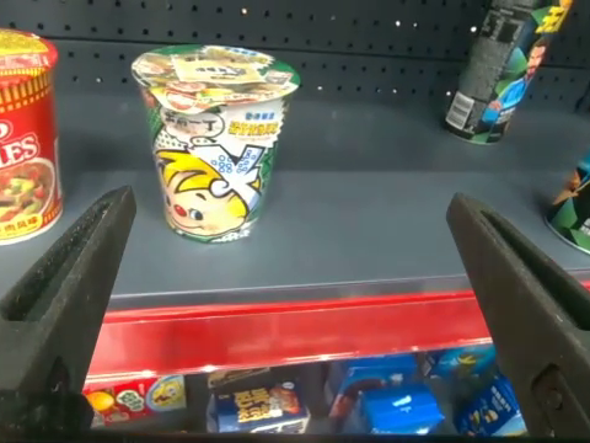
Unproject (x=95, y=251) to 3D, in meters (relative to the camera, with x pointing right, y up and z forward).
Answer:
(-0.048, -0.007, 0.092)

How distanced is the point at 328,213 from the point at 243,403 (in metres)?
0.260

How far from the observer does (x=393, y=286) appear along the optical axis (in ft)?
0.862

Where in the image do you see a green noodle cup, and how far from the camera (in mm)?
(216, 140), 207 mm

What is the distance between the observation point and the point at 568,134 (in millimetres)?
529

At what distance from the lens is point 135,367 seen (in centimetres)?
22.2

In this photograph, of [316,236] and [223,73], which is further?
[316,236]

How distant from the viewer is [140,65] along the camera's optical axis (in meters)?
0.213

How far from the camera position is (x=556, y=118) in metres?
0.567

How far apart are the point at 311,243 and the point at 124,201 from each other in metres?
0.176

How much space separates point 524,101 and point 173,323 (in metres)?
0.555

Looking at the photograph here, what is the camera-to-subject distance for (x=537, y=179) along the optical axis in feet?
1.362

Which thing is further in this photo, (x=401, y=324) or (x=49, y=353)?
(x=401, y=324)

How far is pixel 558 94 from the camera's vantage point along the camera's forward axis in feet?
1.871

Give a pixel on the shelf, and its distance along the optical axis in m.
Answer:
(359, 234), 0.295 m

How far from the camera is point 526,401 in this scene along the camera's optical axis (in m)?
0.090

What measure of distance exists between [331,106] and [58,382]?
45.0cm

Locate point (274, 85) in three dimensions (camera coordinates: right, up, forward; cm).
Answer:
(-1.1, 7.2, 21.5)

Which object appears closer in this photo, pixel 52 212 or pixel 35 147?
pixel 35 147
